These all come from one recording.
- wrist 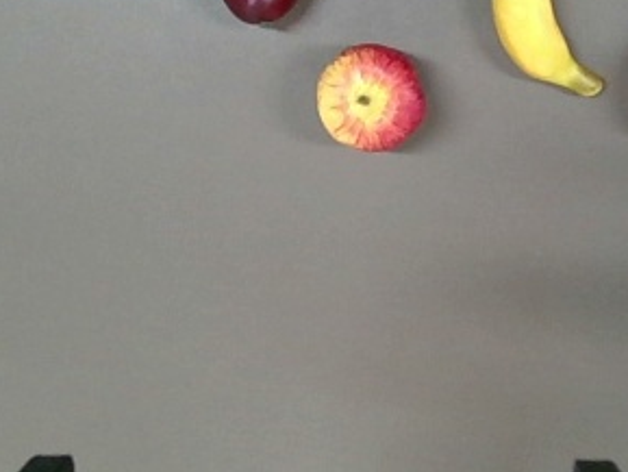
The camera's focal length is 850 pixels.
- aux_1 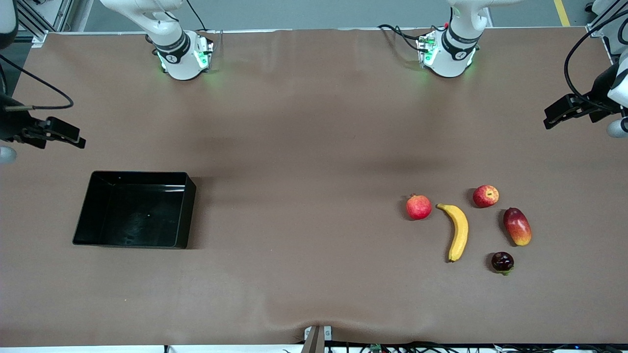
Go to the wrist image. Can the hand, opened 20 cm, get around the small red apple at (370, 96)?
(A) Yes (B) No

(A) Yes

